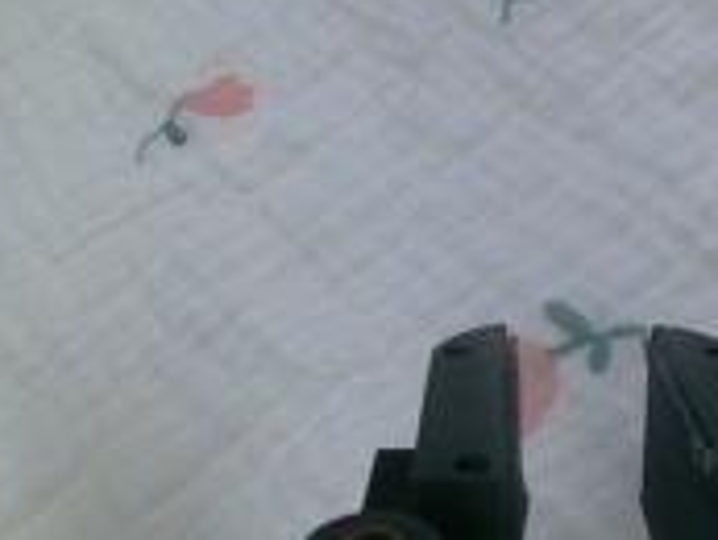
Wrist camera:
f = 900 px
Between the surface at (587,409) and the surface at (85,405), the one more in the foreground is the surface at (587,409).
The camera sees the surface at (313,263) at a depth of 162 mm.
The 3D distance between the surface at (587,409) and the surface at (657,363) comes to 35 mm.
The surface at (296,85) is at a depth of 193 mm.
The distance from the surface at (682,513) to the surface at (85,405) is 111 mm.
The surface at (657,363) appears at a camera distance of 92 mm.
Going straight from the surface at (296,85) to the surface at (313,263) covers 48 mm.
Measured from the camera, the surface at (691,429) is 80 mm away.
